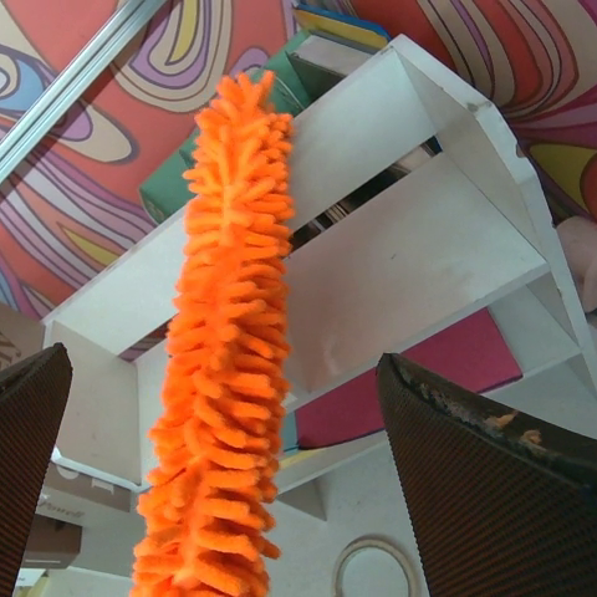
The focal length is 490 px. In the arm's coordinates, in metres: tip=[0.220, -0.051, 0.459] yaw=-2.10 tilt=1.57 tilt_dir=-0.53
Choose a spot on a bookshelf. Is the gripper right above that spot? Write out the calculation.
Bookshelf: at (457, 241)
Spot straight below the gripper: (455, 523)
Gap right in the picture ≈ 0.057 m
Gap up in the picture ≈ 0.186 m
Picture right, in the arm's axes = (cos(yaw), sin(yaw)) = (cos(-2.10), sin(-2.10)) = (-0.505, -0.863)
Picture up, in the arm's axes = (-sin(yaw), cos(yaw)) = (0.863, -0.505)
Move = gap right × picture right + gap up × picture up = 0.057 × (-0.505, -0.863) + 0.186 × (0.863, -0.505) = (0.132, -0.143) m
Target = tip + move = (0.220, -0.051) + (0.132, -0.143) = (0.352, -0.194) m
Length of the move = √(0.132² + (-0.143)²) = 0.195 m
Lined up (within 0.02 m)? 0.195 ≥ 0.02, so no
